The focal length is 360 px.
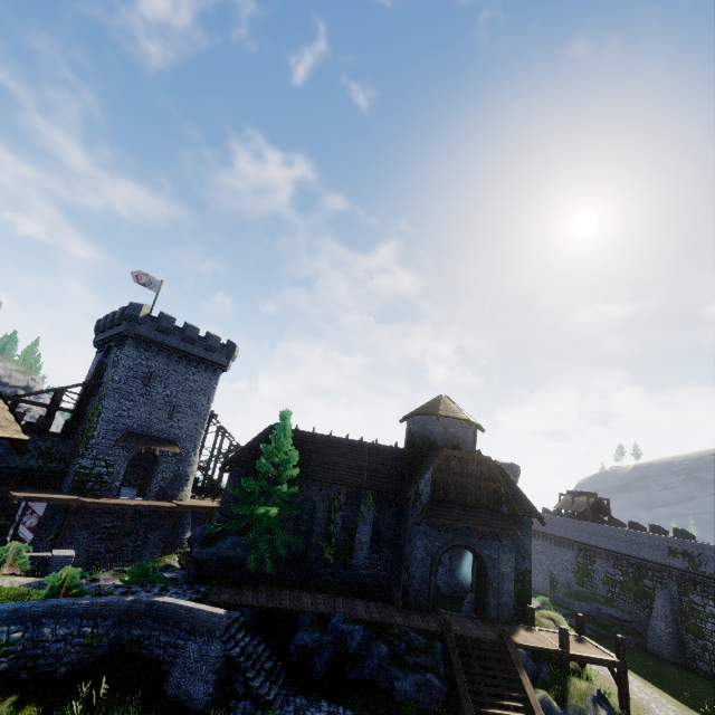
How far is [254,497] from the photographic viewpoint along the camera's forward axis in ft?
69.3

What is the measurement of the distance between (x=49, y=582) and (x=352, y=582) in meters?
15.4

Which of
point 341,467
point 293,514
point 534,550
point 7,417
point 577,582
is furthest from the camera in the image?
point 534,550

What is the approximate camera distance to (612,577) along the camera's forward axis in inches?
1604

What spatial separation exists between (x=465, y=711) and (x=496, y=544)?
8.80m

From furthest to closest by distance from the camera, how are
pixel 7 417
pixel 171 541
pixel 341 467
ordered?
pixel 171 541
pixel 341 467
pixel 7 417

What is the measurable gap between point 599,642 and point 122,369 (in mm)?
50802

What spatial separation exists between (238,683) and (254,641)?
1751 millimetres

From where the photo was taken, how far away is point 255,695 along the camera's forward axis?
43.3 ft

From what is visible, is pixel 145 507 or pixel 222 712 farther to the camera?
pixel 145 507

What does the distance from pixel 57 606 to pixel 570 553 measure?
55648mm

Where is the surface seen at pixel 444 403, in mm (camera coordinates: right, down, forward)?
(6880, 3684, 28406)

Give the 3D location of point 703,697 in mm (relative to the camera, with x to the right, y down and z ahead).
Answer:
(24618, 24220, 25453)

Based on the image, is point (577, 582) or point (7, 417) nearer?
point (7, 417)

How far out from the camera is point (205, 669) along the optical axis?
12.9m

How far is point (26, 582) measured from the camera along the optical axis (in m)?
15.5

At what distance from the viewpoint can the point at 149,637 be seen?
13.5 meters

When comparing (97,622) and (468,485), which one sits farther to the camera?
(468,485)

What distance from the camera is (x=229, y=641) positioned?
551 inches

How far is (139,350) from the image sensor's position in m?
34.0

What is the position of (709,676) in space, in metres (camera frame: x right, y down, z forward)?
(29.25, 26.47, 29.67)

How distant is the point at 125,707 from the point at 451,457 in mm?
18205

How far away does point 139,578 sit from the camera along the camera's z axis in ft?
62.7
